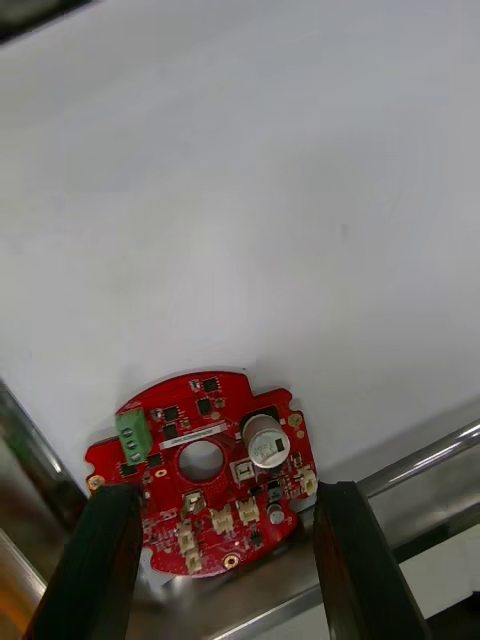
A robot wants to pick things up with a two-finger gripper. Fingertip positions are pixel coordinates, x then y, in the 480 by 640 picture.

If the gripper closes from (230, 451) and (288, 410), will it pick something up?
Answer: Yes

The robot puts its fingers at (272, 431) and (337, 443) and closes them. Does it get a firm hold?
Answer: No

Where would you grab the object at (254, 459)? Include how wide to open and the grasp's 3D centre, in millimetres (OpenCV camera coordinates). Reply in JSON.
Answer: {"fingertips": [[218, 454], [305, 413]], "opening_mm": 38, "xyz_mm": [13, 49, 155]}

